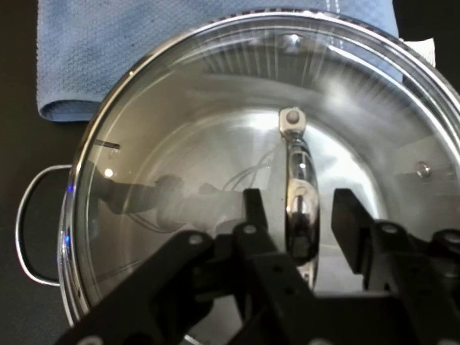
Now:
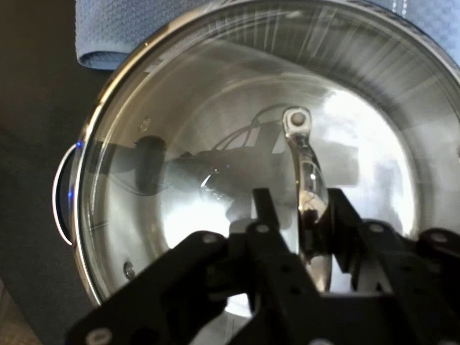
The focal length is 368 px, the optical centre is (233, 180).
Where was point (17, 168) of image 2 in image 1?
out of view
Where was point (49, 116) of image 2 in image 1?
[8, 170]
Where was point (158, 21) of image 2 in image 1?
[117, 72]
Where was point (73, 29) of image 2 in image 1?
[35, 86]
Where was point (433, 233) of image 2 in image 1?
on the gripper
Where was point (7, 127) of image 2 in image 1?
out of view
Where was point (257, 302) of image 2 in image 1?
on the gripper
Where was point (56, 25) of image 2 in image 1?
[17, 83]
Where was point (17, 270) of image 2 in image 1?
out of view
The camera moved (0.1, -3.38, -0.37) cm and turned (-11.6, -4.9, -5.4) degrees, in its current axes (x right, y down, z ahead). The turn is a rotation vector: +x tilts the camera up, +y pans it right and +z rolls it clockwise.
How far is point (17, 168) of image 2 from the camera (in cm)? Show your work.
Same point in image 1: out of view, so can't triangulate
Estimated depth ≈ 33.9 cm
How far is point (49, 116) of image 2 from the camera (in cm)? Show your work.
Same point in image 1: (8, 170)
Lens distortion: small
Without the rotation = (8, 170) rotated by (11.6, 4.9, 5.4) degrees = (48, 77)
Parallax in y = 77 − 116 = -39 px
Pixels from centre = 77 − 180 = -103 px
Depth = (focal length × move down − pixels from centre × move ahead) / parallax = (368 × (-3.38) − (-103) × (-0.37)) / (-39) = (-1243.84 − 38.11) / (-39) = -1281.95 / (-39) = 32.9 cm
